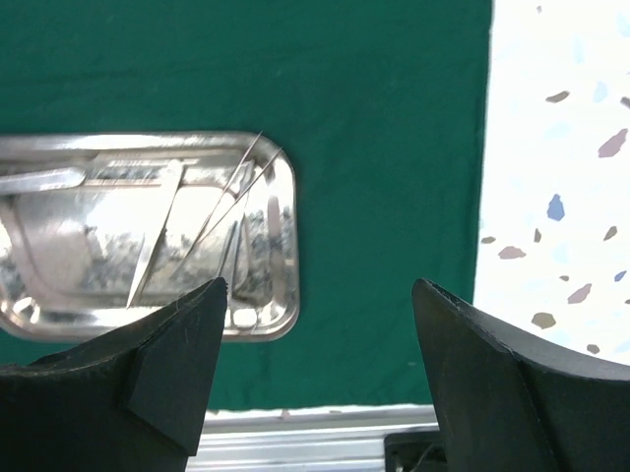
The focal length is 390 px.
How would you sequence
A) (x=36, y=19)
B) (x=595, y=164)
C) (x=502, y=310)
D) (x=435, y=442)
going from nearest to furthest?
1. (x=36, y=19)
2. (x=595, y=164)
3. (x=502, y=310)
4. (x=435, y=442)

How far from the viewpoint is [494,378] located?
3.13 inches

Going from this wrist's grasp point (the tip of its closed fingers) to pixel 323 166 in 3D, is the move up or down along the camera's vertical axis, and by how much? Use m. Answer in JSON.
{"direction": "up", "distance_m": 0.069}

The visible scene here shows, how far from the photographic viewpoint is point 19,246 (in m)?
0.29

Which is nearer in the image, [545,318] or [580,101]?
[580,101]

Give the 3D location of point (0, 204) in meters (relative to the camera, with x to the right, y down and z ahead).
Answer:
(-0.234, -0.028, 0.278)

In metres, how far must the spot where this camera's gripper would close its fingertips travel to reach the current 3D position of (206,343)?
0.05

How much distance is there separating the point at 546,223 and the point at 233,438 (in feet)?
1.12

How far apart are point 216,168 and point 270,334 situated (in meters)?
0.14

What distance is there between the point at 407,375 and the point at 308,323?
10.3cm

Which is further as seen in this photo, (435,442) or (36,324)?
(435,442)

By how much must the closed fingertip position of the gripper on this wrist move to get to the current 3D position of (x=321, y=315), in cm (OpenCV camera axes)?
(0.0, 4.2, 16.6)

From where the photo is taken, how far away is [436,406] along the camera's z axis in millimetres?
120

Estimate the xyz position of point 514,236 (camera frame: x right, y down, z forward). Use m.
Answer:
(0.143, -0.004, 0.288)

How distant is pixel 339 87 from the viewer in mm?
243

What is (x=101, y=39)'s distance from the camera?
0.764 ft

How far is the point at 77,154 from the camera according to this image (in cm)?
26.2

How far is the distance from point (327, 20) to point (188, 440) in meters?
0.23

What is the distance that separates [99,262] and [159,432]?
0.25 metres

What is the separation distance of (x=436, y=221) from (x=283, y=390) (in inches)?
7.98

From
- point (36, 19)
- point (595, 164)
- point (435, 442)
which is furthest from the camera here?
point (435, 442)

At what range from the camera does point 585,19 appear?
22.8cm

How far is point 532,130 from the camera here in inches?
10.05

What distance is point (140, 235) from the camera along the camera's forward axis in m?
0.29

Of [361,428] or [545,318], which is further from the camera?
[361,428]

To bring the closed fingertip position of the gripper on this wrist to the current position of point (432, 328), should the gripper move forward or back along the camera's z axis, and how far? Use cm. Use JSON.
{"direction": "back", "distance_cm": 2.7}

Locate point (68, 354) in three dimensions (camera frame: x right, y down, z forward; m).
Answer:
(-0.052, 0.023, 0.078)
